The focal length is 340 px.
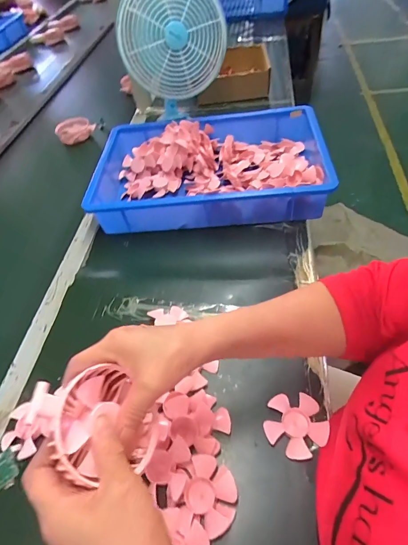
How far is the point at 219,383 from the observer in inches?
17.11

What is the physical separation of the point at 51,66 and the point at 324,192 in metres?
1.293

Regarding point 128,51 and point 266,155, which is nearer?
point 128,51

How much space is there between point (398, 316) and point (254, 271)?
0.263 m

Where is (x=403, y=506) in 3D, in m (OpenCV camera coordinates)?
(0.122, 0.143, 0.207)

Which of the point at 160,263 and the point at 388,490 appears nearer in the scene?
the point at 388,490

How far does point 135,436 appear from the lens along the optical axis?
0.885 feet

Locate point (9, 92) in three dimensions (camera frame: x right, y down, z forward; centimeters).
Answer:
(-64.6, -59.7, 112.2)

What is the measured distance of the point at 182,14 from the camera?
1.860 feet

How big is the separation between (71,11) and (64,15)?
0.049 meters

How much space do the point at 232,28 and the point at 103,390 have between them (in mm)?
1218

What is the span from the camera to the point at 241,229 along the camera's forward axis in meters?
0.614

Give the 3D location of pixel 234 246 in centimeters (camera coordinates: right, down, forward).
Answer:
(5.3, -4.5, 58.5)

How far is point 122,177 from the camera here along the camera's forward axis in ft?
2.350

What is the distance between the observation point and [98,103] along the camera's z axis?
1.309 m

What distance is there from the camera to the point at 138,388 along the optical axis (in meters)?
0.267

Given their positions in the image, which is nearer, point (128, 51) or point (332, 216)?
point (128, 51)

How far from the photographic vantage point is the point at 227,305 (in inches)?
20.10

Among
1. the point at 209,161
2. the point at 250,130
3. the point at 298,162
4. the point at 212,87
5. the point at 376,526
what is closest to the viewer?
the point at 376,526

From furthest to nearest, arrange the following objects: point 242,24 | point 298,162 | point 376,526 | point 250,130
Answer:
1. point 242,24
2. point 250,130
3. point 298,162
4. point 376,526

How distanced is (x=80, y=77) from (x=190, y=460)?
133.6 centimetres

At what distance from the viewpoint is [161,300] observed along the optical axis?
0.526m

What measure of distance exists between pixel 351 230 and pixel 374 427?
42.01 inches
